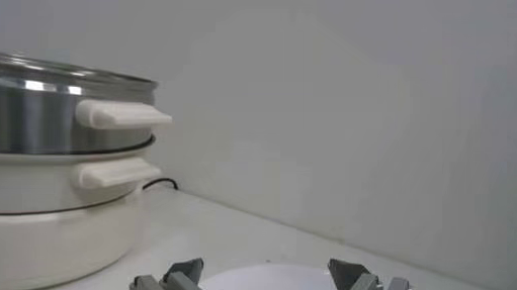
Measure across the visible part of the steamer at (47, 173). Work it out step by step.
Real size ≈ 21.6 cm
Edge pixels: (47, 62), (47, 286)
Apparent size = 286 - 62 = 224 px
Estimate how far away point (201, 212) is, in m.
0.616
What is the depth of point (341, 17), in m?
0.532
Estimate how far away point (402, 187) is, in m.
0.540
